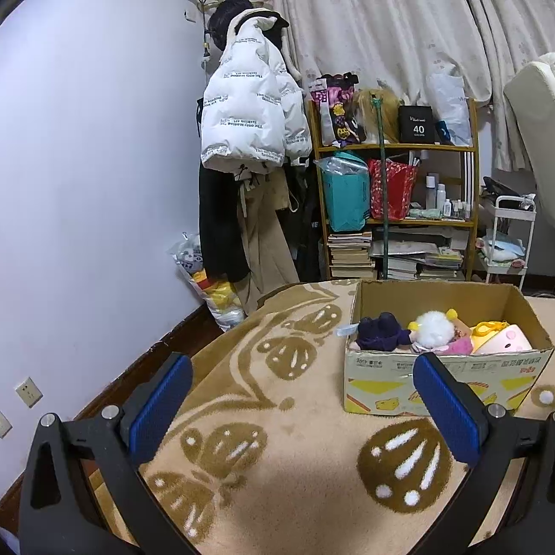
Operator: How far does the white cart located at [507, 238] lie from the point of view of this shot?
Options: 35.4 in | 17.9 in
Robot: 35.4 in
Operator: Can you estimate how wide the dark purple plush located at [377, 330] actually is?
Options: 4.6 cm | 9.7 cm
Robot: 4.6 cm
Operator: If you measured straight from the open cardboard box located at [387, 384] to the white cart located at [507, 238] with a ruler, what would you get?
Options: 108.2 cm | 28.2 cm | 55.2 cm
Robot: 108.2 cm
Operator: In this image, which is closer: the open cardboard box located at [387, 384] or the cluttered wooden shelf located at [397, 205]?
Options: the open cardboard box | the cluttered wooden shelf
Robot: the open cardboard box
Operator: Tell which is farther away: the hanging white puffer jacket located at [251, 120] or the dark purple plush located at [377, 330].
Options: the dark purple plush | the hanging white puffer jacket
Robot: the hanging white puffer jacket
